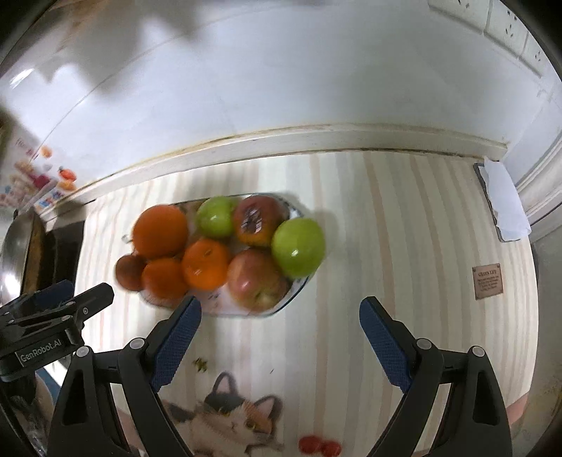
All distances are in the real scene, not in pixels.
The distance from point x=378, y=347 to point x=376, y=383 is 18.8 cm.
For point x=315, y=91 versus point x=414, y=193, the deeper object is point x=414, y=193.
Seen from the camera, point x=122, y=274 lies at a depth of 23.0 cm.
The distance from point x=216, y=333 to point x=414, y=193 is 34.2 cm.
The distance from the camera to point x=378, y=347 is 8.2 cm.
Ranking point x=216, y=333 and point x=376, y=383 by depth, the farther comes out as point x=216, y=333.
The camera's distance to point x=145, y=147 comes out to 30.8 cm.
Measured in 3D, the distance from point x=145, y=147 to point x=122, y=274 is 22.5 cm.
